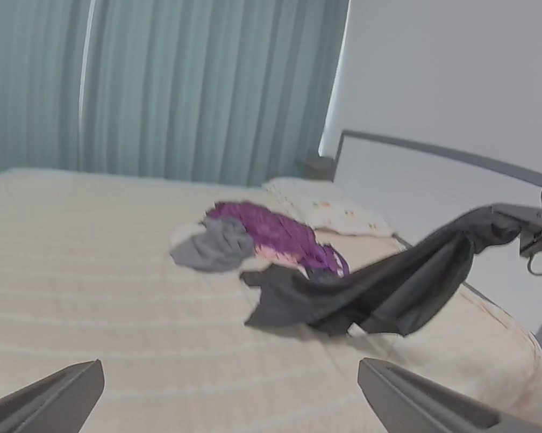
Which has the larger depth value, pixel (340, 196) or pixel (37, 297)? Pixel (340, 196).
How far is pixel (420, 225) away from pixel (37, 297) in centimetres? Around 129.4 cm.
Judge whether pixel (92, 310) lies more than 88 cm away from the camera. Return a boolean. False
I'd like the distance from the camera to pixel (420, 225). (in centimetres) Around 111.5 cm.
